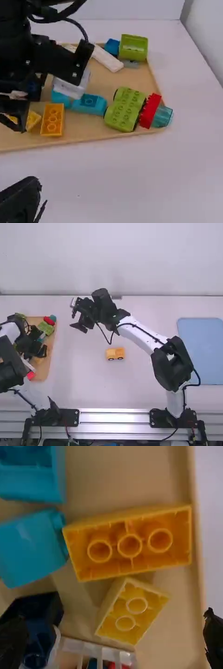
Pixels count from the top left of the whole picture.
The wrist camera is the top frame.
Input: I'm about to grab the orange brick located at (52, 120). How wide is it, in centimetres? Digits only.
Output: 3.6
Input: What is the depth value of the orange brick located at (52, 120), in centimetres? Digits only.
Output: 35.8
